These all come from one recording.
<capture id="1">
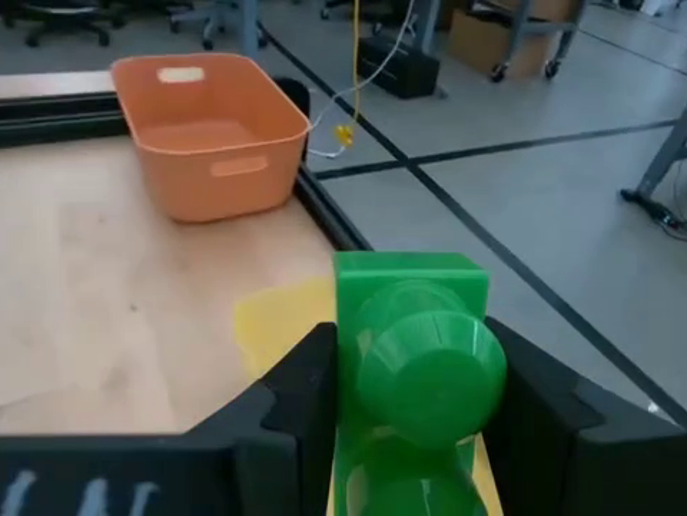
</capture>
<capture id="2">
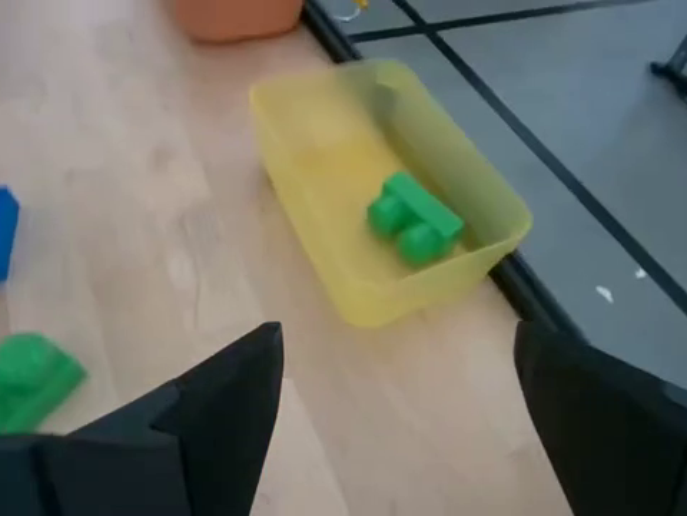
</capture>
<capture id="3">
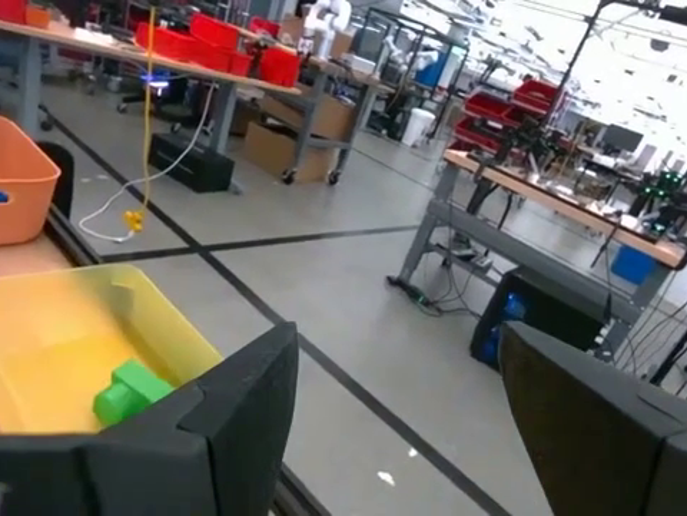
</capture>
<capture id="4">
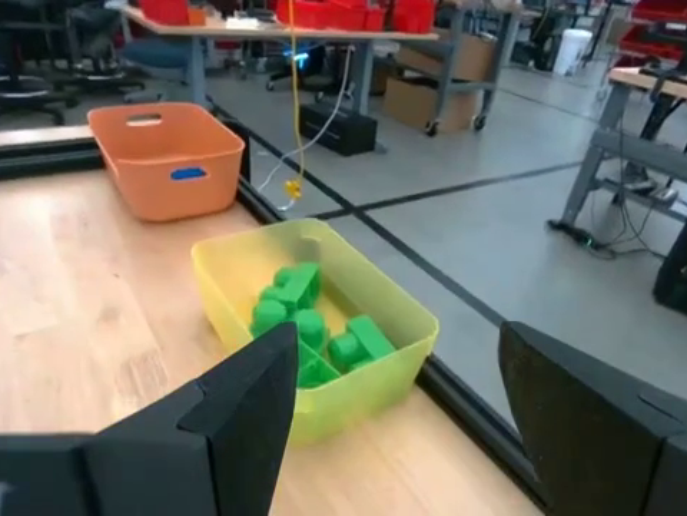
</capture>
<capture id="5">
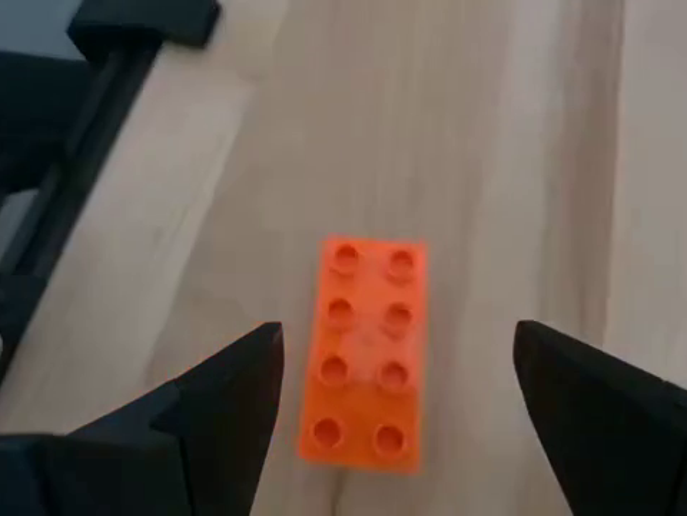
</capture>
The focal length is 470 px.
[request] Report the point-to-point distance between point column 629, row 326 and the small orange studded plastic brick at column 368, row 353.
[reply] 8.8 cm
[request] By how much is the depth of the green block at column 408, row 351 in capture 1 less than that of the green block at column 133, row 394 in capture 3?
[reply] 25.7 cm
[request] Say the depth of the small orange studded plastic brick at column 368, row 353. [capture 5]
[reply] 12.8 cm
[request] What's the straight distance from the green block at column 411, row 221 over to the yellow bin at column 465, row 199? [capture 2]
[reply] 4.1 cm
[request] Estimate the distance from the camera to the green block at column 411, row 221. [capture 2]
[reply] 32.3 cm
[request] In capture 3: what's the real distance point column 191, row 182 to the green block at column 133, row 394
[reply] 283.8 cm
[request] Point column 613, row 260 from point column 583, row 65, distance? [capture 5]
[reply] 8.3 cm
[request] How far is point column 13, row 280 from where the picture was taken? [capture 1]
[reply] 33.6 cm
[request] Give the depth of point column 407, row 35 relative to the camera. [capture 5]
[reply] 19.1 cm
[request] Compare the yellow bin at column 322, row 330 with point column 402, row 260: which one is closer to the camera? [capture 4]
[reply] the yellow bin at column 322, row 330
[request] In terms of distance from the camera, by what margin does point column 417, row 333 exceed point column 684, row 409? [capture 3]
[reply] 222.2 cm
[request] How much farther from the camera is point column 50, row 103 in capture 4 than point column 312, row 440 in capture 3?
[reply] 180.9 cm
